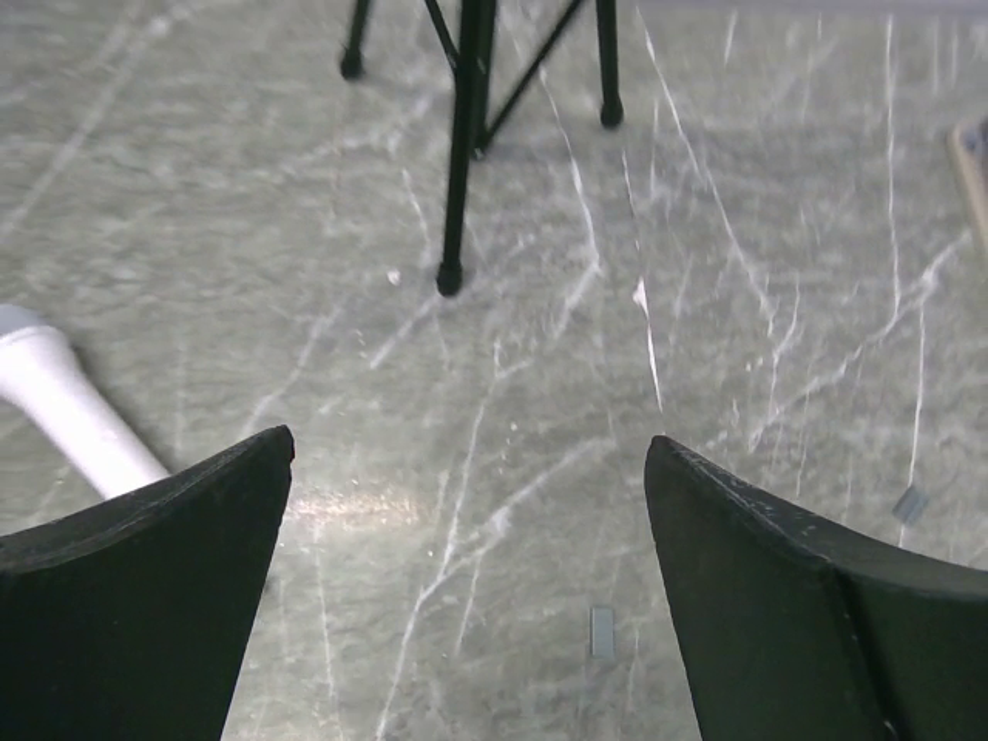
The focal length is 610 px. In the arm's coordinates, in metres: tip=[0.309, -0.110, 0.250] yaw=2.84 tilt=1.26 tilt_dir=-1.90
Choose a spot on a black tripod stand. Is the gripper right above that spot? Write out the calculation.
Black tripod stand: at (471, 54)
Going straight down, the gripper lands at: (440, 543)
Error right in the image ≈ 0.000 m
Error up in the image ≈ 0.213 m
Image right, in the arm's axes = (cos(yaw), sin(yaw)) = (cos(2.84), sin(2.84)) = (-0.955, 0.297)
Image up, in the arm's axes = (-sin(yaw), cos(yaw)) = (-0.297, -0.955)
Move = error right × image right + error up × image up = 0.000 × (-0.955, 0.297) + 0.213 × (-0.297, -0.955) = (-0.063, -0.203) m
Goal = tip + move = (0.309, -0.110) + (-0.063, -0.203) = (0.246, -0.313) m
Length of the move = √((-0.063)² + (-0.203)²) = 0.213 m
Lined up (within 0.02 m)? 0.213 ≥ 0.02, so no
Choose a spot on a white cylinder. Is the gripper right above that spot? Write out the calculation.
White cylinder: at (42, 378)
Going straight down, the gripper lands at: (440, 543)
Error right in the image ≈ -0.234 m
Error up in the image ≈ 0.081 m
Image right, in the arm's axes = (cos(yaw), sin(yaw)) = (cos(2.84), sin(2.84)) = (-0.955, 0.297)
Image up, in the arm's axes = (-sin(yaw), cos(yaw)) = (-0.297, -0.955)
Move = error right × image right + error up × image up = -0.234 × (-0.955, 0.297) + 0.081 × (-0.297, -0.955) = (0.199, -0.147) m
Goal = tip + move = (0.309, -0.110) + (0.199, -0.147) = (0.508, -0.257) m
Length of the move = √(0.199² + (-0.147)²) = 0.247 m
Lined up (within 0.02 m)? 0.247 ≥ 0.02, so no
